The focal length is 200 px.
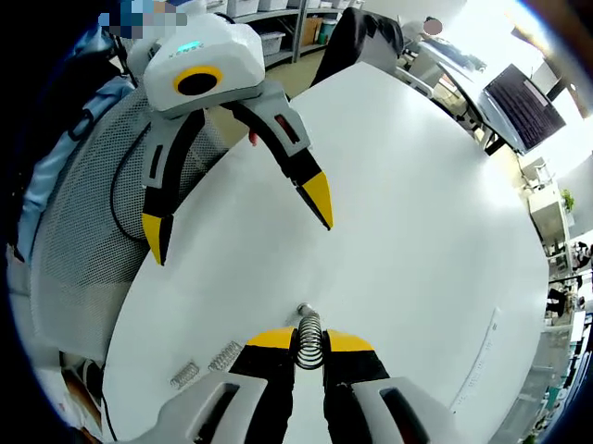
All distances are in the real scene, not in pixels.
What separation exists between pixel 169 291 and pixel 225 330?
8.6 cm

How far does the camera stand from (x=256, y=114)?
117 mm

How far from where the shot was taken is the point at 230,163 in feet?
0.797

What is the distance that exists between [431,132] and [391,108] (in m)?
0.106

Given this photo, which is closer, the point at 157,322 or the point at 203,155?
the point at 157,322

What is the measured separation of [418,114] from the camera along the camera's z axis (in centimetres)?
34.0

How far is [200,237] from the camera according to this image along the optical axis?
0.213 meters

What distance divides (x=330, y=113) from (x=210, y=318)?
35.8 centimetres

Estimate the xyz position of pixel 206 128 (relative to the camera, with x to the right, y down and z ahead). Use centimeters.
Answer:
(-13.5, -14.6, 21.2)

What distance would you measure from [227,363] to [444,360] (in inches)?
12.48

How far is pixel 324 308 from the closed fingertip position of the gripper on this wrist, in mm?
90

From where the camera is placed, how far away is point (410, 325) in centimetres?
21.7

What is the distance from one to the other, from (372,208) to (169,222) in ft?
0.771

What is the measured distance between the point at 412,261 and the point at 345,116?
26.4cm

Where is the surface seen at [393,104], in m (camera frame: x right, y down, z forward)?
(0.194, -0.290, 0.332)

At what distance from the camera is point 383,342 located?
207 mm

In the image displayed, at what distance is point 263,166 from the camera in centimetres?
24.7

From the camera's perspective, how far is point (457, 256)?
254 mm

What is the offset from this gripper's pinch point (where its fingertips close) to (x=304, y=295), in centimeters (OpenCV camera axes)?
(-0.5, 0.5, 8.7)

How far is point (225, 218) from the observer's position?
0.223 m

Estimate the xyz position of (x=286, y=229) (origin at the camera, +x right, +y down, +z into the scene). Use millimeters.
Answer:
(-22, -7, 229)

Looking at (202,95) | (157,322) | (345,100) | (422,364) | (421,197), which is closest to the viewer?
(202,95)

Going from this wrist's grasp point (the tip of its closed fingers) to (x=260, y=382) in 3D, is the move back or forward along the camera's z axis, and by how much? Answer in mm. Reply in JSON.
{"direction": "back", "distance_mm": 75}

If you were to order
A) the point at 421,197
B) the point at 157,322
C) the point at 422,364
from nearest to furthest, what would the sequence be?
the point at 157,322 → the point at 422,364 → the point at 421,197

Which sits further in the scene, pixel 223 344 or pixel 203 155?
pixel 203 155

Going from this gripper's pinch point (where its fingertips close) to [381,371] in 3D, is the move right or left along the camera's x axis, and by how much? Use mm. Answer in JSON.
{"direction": "right", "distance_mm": 25}

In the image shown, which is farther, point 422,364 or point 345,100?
point 345,100
